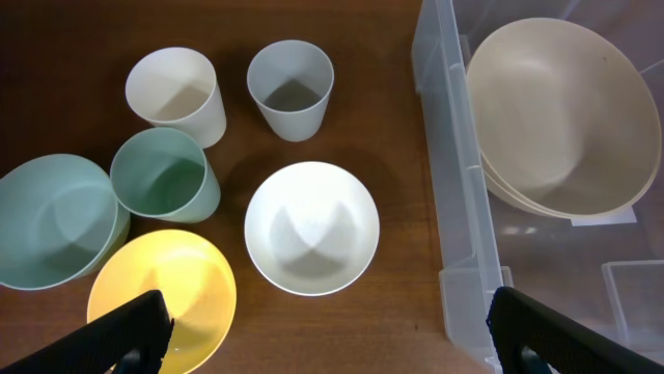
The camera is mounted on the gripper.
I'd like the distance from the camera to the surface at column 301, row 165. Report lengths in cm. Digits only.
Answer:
31.5
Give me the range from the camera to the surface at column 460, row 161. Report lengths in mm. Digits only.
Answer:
239
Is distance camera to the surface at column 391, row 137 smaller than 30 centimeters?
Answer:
no
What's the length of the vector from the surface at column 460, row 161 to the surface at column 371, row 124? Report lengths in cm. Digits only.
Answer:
16.1
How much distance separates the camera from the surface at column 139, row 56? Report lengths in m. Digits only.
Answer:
0.398
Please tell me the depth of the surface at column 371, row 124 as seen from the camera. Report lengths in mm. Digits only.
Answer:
383
